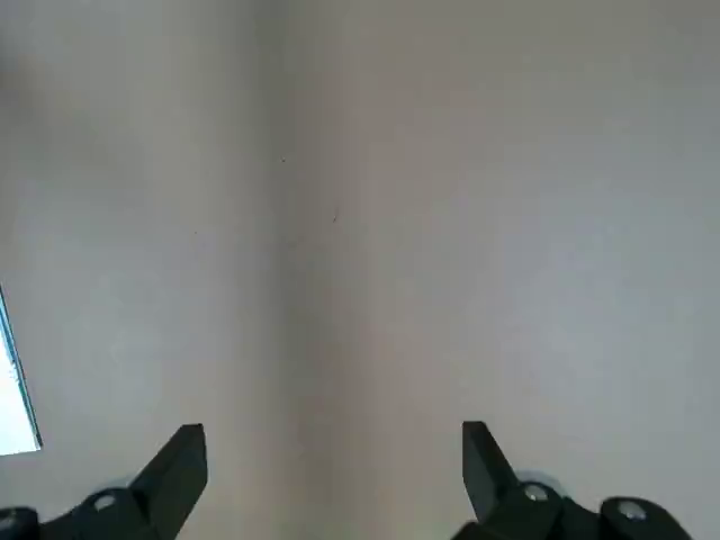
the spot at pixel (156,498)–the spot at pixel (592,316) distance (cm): 60.9
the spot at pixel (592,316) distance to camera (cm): 59.4
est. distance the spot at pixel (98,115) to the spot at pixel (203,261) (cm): 23.1
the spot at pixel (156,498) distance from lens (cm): 10.8
